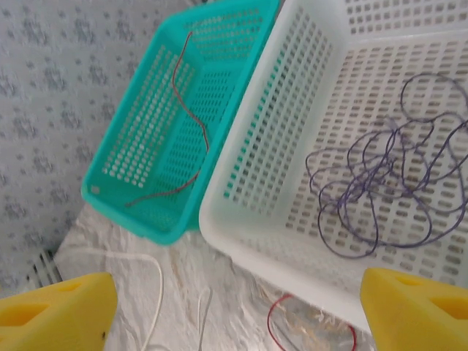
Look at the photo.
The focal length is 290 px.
Measured from the camera, the white basket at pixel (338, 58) is 38.3 centimeters away.
Relative to where the gripper currently aims, the white basket lies 14.1 centimeters right and 5.1 centimeters up.
